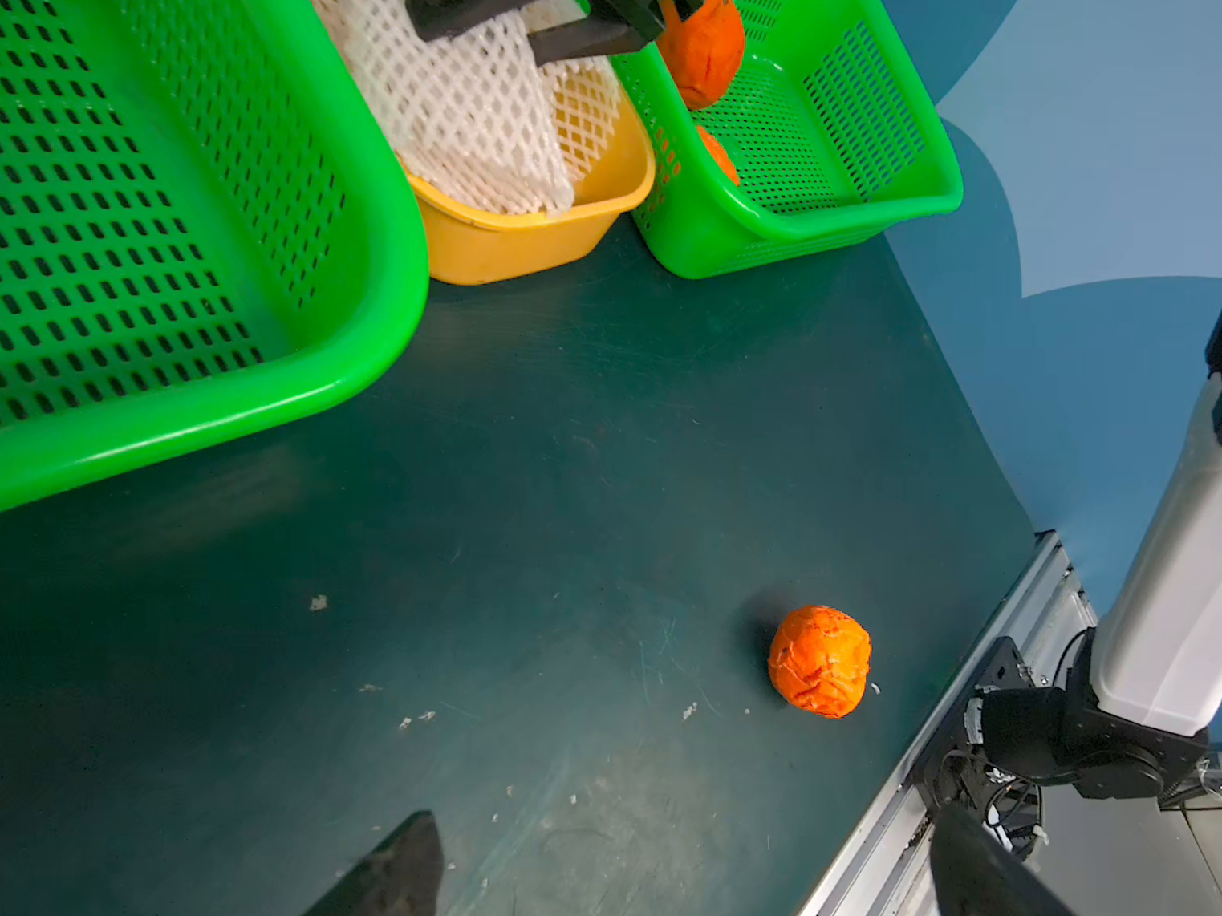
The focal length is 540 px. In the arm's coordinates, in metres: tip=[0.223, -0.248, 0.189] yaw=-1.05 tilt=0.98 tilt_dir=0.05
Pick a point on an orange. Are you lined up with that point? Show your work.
Orange: at (818, 665)
Where the gripper would land if lowered straight down: (458, 758)
Offset right in the image ~ 0.175 m
Offset up in the image ~ 0.040 m
Image right, in the arm's axes = (cos(yaw), sin(yaw)) = (cos(-1.05), sin(-1.05)) = (0.498, -0.867)
Image up, in the arm's axes = (-sin(yaw), cos(yaw)) = (0.867, 0.498)
Move = offset right * image right + offset up * image up = 0.175 * (0.498, -0.867) + 0.040 * (0.867, 0.498) = (0.122, -0.132) m
New position = tip + move = (0.223, -0.248) + (0.122, -0.132) = (0.345, -0.380) m
Length of the move = sqrt(0.122**2 + (-0.132)**2) = 0.180 m
Lined up (within 0.02 m)? 0.180 >= 0.02, so no
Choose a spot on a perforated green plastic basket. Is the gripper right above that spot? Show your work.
Perforated green plastic basket: at (176, 234)
Where the gripper would land if lowered straight down: (458, 758)
Offset right in the image ~ -0.140 m
Offset up in the image ~ 0.189 m
Image right, in the arm's axes = (cos(yaw), sin(yaw)) = (cos(-1.05), sin(-1.05)) = (0.498, -0.867)
Image up, in the arm's axes = (-sin(yaw), cos(yaw)) = (0.867, 0.498)
Move = offset right * image right + offset up * image up = -0.140 * (0.498, -0.867) + 0.189 * (0.867, 0.498) = (0.094, 0.216) m
New position = tip + move = (0.223, -0.248) + (0.094, 0.216) = (0.317, -0.032) m
Length of the move = sqrt(0.094**2 + 0.216**2) = 0.236 m
Lined up (within 0.02 m)? 0.236 >= 0.02, so no
